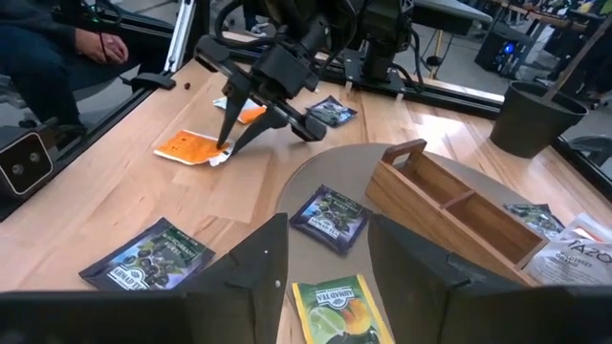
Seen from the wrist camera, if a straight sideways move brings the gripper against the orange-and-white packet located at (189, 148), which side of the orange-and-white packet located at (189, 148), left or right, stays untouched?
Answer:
Left.
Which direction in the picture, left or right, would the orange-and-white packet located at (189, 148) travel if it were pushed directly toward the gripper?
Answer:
Right.
